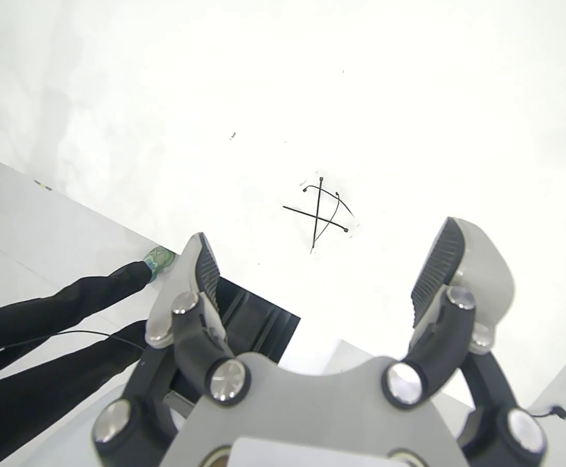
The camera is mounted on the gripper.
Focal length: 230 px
Depth reading at the spot at (286, 62), in mm?
Measured from the camera, the spot at (286, 62) is 281 millimetres away.

Depth reading at the spot at (49, 420), in mm?
Measured from the camera, the spot at (49, 420) is 747 millimetres away.

Depth reading at the spot at (510, 195), in mm?
Measured from the camera, the spot at (510, 195) is 227 millimetres away.

Depth reading at the spot at (315, 205), in mm?
Measured from the camera, the spot at (315, 205) is 311 millimetres away.

Depth reading at the spot at (355, 186), in mm?
Measured from the camera, the spot at (355, 186) is 287 millimetres away.

